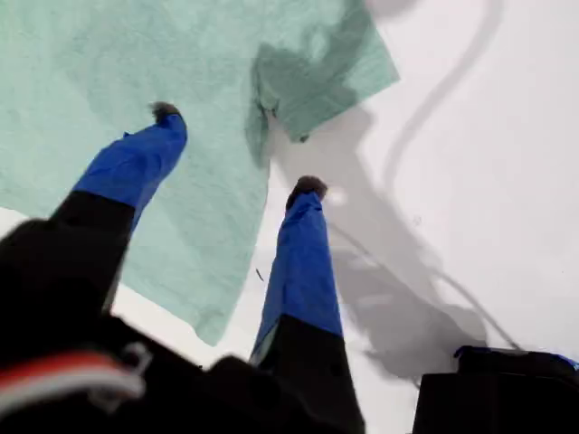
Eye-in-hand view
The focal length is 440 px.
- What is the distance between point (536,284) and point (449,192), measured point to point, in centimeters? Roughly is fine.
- 7 cm
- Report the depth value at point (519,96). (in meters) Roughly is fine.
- 0.24 m
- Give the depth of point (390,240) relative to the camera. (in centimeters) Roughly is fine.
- 29 cm
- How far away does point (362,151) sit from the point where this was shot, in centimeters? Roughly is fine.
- 28 cm
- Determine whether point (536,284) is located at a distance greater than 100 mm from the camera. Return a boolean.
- true
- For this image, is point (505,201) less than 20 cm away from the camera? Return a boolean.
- false
